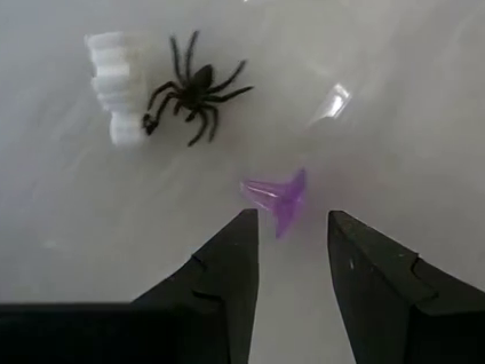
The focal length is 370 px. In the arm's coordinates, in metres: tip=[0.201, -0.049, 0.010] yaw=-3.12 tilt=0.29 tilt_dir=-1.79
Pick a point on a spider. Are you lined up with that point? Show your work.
Spider: at (191, 94)
Where the gripper would land: (287, 213)
Error right in the picture ≈ -0.032 m
Error up in the picture ≈ 0.040 m
Picture right, in the arm's axes = (cos(yaw), sin(yaw)) = (cos(-3.12), sin(-3.12)) = (-1.000, -0.022)
Picture up, in the arm's axes = (-sin(yaw), cos(yaw)) = (0.022, -1.000)
Move = error right × picture right + error up × picture up = -0.032 × (-1.000, -0.022) + 0.040 × (0.022, -1.000) = (0.033, -0.039) m
Goal = tip + move = (0.201, -0.049) + (0.033, -0.039) = (0.234, -0.088) m
Distance to move = √(0.033² + (-0.039)²) = 0.051 m
Lined up (within 0.02 m)? 0.051 ≥ 0.02, so no
